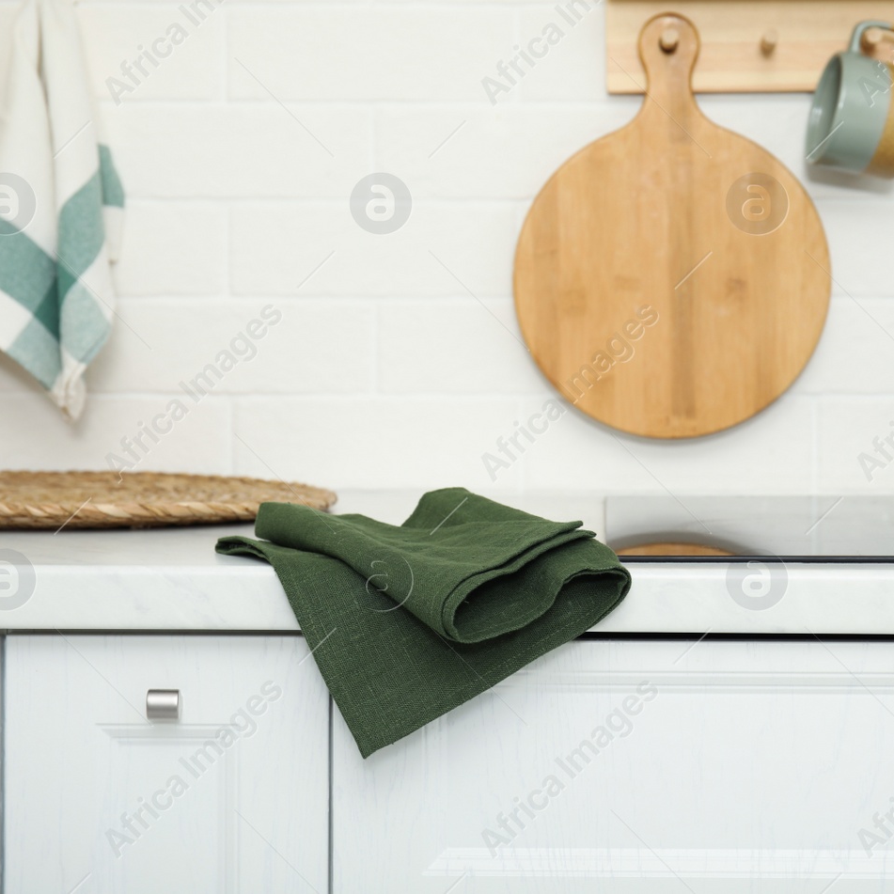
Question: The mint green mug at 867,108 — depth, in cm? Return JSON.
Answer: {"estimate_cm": 110.9}

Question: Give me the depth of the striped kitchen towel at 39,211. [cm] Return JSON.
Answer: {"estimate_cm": 111.9}

